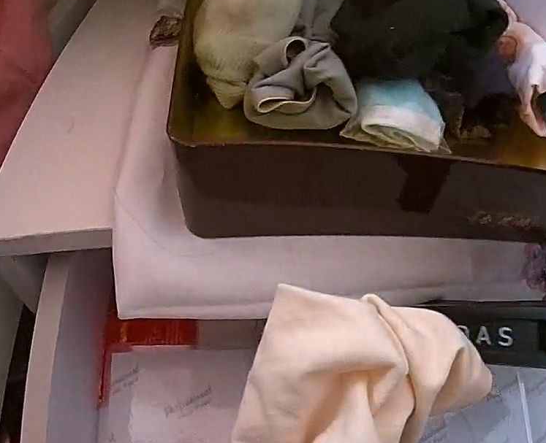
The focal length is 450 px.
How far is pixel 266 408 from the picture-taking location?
10.2 cm

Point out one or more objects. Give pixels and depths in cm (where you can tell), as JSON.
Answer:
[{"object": "gold-lined box", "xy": [229, 180]}, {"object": "soft bunched garment", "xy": [347, 419], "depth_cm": 9.7}]

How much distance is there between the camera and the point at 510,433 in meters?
0.267

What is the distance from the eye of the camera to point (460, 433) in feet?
0.877

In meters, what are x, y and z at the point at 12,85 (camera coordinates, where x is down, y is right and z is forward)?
(-0.096, -0.161, 0.242)

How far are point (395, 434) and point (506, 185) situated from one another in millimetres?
126

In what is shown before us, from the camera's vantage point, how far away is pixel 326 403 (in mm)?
101

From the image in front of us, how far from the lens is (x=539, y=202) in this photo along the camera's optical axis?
18.3 centimetres

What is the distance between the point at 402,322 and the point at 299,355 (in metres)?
0.029

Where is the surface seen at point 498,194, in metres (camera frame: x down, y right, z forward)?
(-0.016, 0.098, 0.182)

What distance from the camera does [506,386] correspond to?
0.950 feet

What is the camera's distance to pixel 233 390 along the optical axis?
0.938ft

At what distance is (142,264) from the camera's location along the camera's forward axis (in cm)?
21.0
